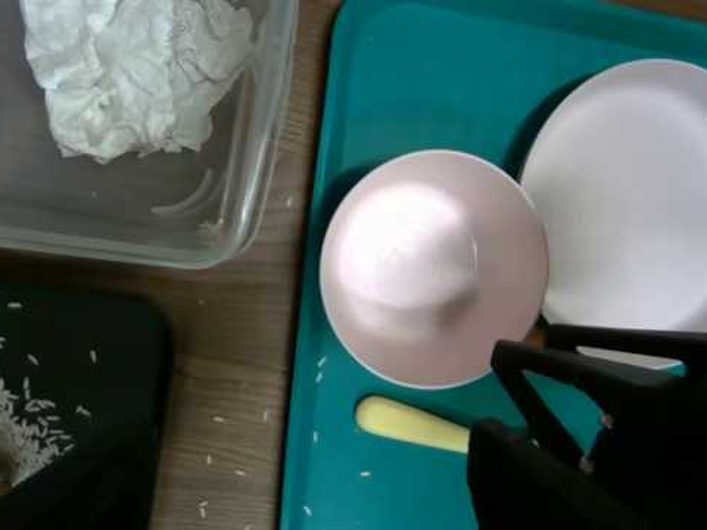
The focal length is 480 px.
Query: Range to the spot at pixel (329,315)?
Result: 0.233 metres
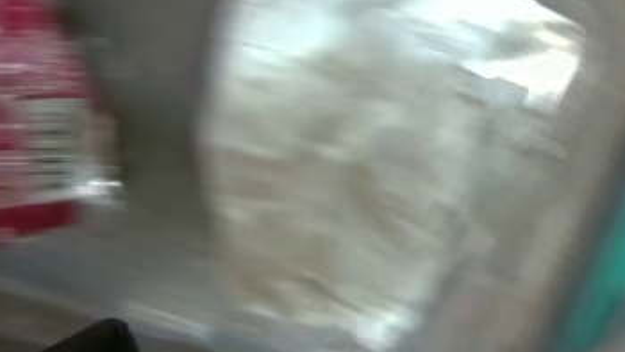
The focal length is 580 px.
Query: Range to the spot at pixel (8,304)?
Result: 0.224 metres
